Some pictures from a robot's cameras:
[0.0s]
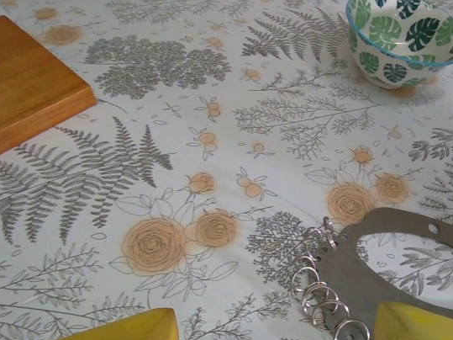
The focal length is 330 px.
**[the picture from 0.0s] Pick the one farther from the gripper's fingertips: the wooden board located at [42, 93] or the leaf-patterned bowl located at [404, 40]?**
the leaf-patterned bowl

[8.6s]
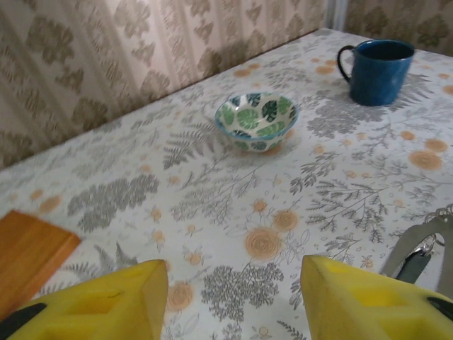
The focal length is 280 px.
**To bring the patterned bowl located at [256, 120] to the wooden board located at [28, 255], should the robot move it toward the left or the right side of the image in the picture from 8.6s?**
left

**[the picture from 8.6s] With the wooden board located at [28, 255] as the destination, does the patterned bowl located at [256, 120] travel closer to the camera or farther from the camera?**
closer

